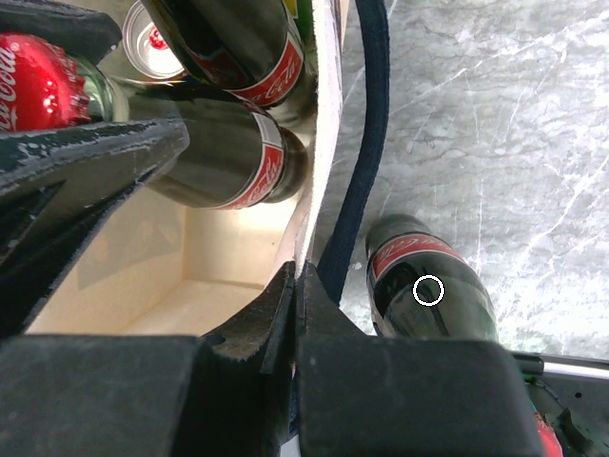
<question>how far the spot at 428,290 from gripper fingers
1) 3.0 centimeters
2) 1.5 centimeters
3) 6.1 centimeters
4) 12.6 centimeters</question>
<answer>3)</answer>
